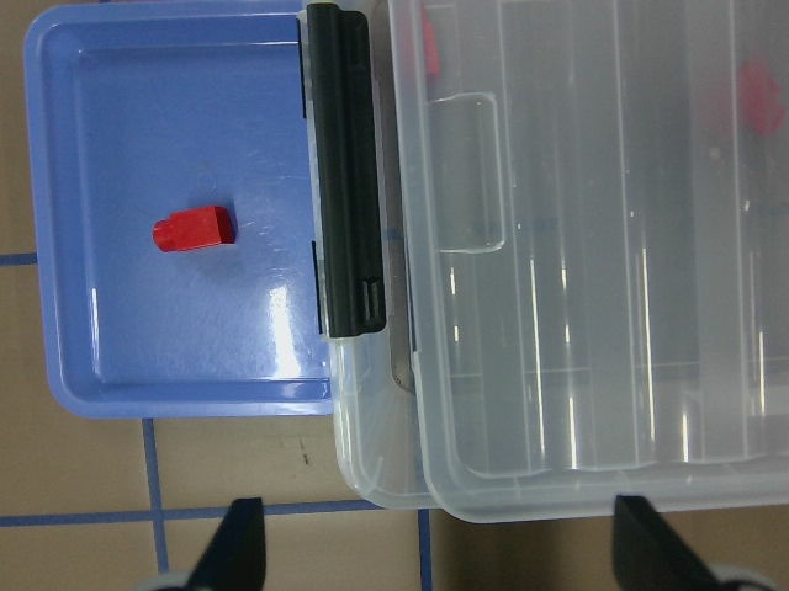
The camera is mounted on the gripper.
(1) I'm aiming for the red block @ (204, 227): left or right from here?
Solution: Left.
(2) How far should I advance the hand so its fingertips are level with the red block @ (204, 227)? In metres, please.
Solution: 0.305 m.
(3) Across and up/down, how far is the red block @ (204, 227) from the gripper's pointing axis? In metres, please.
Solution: 0.167 m left, then 0.082 m up.
